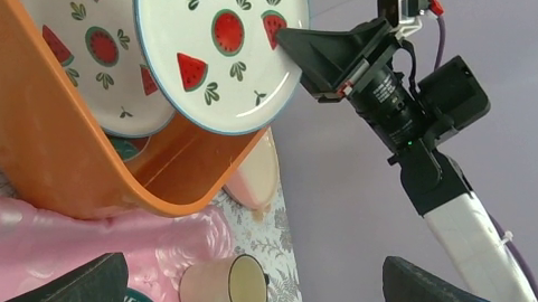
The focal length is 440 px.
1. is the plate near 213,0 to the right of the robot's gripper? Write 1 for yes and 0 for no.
0
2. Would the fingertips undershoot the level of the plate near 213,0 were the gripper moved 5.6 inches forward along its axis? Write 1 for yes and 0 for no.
1
